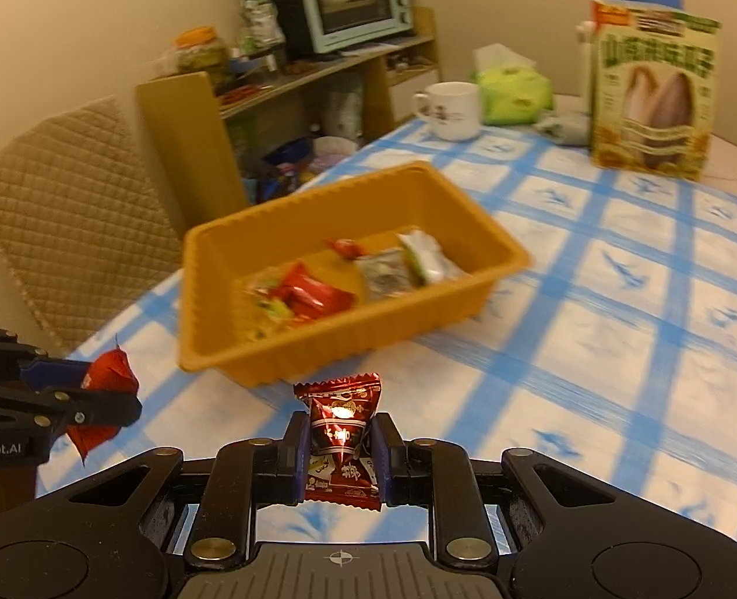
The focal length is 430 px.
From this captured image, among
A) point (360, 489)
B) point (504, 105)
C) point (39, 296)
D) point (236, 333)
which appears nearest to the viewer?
point (360, 489)

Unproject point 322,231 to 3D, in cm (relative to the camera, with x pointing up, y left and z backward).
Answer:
(7.2, 4.8, -45.9)

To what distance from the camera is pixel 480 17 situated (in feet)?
3.800

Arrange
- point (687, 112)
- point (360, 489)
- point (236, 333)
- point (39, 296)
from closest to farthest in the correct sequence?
point (360, 489) → point (236, 333) → point (687, 112) → point (39, 296)

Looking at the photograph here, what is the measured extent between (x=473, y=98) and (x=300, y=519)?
1.995 ft

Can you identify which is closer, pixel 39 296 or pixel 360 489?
pixel 360 489

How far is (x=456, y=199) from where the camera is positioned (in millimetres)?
396

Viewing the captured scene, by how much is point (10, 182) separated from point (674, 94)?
1.207m

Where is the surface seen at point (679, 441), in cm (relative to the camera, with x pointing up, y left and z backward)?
(-9.9, -22.7, -24.4)

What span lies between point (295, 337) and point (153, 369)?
18.1cm

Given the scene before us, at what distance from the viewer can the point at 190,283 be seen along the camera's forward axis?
1.160 ft

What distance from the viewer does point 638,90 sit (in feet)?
1.464

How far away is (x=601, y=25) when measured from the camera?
15.88 inches

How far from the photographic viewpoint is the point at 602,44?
1.378ft

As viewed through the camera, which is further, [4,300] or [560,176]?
[4,300]

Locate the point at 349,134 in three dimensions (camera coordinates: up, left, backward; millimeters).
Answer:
(526, 56, -1321)

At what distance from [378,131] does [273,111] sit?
38.0 centimetres

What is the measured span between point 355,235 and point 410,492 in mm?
396

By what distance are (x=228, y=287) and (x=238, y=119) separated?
1.055 metres

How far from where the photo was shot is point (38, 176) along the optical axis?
2.408ft

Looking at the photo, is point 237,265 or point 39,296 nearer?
point 237,265

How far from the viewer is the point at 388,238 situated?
471 mm

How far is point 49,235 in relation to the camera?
789 millimetres
